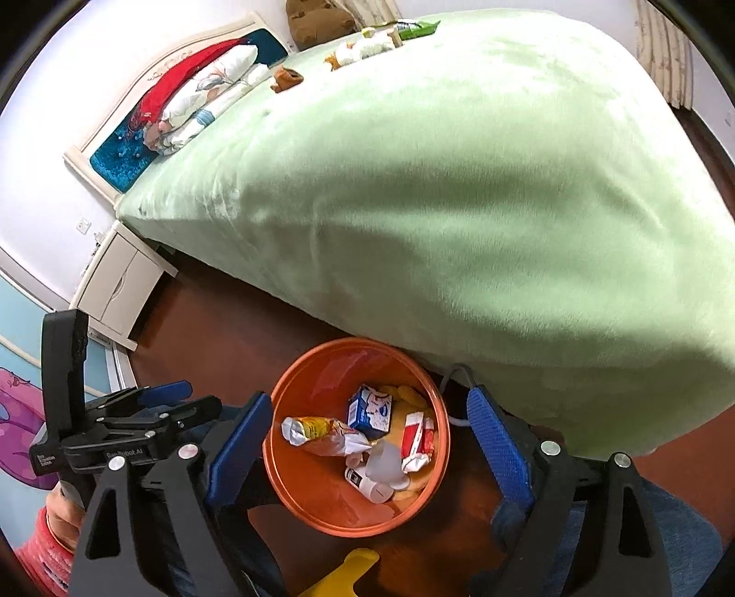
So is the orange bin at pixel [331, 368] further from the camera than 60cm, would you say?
No
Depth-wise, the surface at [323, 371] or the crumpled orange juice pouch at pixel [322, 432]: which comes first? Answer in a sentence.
The crumpled orange juice pouch at pixel [322, 432] is closer to the camera.
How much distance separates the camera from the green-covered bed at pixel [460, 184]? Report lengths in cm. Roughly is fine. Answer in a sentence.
That's 11cm.
